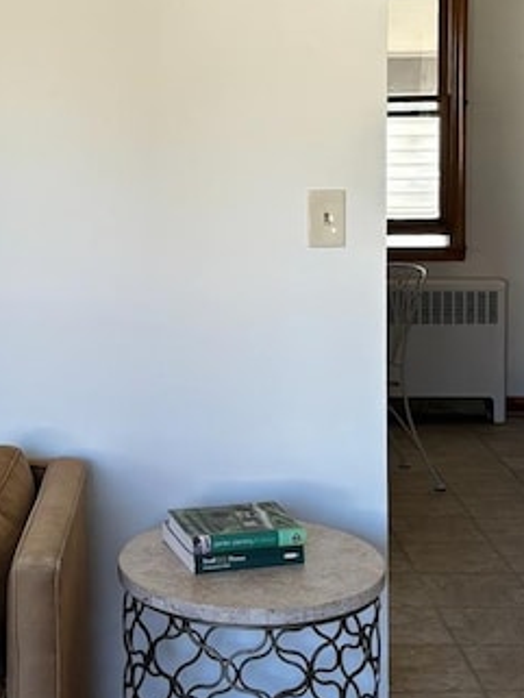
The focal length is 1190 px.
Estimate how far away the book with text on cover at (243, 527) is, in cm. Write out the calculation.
Endpoints: (164, 532), (295, 519)
Actual size ~ 26.2 cm
Size in pixels = sqrt((295 - 164)**2 + (532 - 519)**2) = 132 px
Depth = focal length * actual size / size in pixels = 1190 * 26.2 / 132 = 236.2 cm
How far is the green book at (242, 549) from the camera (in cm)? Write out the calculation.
Endpoints: (164, 542), (305, 551)
Actual size ~ 27.6 cm
Size in pixels = sqrt((305 - 164)**2 + (551 - 542)**2) = 141 px
Depth = focal length * actual size / size in pixels = 1190 * 27.6 / 141 = 232.9 cm
